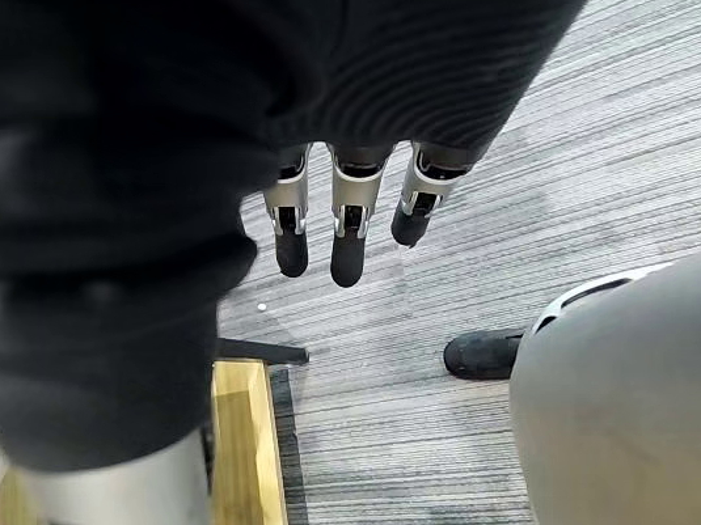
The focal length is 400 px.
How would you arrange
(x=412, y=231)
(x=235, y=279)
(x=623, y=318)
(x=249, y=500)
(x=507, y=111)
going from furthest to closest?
(x=249, y=500) → (x=412, y=231) → (x=623, y=318) → (x=507, y=111) → (x=235, y=279)

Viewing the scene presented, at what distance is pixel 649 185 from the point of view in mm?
523

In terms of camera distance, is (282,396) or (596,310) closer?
(596,310)

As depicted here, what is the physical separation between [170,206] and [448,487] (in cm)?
59.2

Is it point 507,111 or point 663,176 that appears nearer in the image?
point 507,111

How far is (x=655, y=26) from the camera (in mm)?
561

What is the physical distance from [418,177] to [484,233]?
474mm

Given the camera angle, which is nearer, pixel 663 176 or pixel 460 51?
pixel 460 51

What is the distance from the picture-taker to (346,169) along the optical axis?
0.419ft

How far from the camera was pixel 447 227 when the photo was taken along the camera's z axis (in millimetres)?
598

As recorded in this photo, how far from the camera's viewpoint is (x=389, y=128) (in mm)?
82

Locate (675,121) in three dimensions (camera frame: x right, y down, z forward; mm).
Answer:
(395, -172, 528)

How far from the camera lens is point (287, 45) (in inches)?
1.93

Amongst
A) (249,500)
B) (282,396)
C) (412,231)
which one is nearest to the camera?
(412,231)

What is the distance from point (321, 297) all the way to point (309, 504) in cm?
32.2

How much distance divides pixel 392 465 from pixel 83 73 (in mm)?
611

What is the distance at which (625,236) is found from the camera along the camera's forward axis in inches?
20.45

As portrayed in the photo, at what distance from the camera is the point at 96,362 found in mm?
46

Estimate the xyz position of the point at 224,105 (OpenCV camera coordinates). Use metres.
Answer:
(-0.015, -0.018, 0.047)

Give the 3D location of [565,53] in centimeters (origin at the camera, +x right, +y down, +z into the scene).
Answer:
(29.3, -28.8, 59.4)

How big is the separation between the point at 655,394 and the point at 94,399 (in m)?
0.124

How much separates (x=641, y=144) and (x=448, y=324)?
0.325 meters

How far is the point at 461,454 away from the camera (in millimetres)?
529
